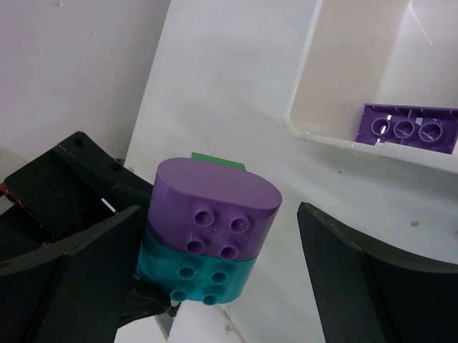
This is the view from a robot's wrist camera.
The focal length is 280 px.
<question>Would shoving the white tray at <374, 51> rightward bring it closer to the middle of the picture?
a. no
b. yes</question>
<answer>a</answer>
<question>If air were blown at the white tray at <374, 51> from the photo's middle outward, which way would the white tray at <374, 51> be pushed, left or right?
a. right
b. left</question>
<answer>a</answer>
